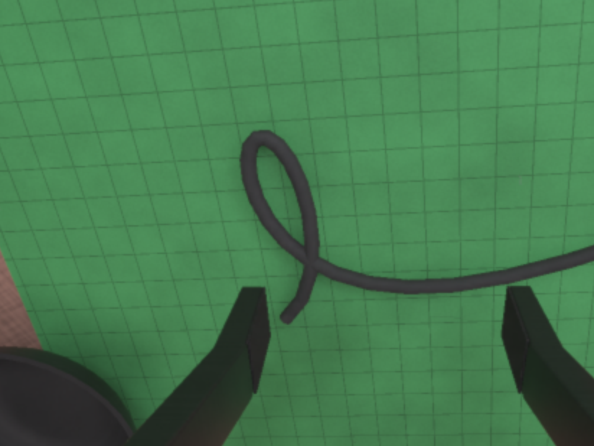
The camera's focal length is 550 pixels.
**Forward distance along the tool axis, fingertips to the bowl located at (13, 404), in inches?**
2.1 in in the pointing direction.

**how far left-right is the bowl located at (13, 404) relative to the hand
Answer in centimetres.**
About 18.1 cm to the left, I think.

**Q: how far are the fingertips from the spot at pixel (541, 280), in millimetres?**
The fingertips are 84 mm from the spot at pixel (541, 280).

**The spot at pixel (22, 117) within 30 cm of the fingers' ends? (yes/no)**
yes

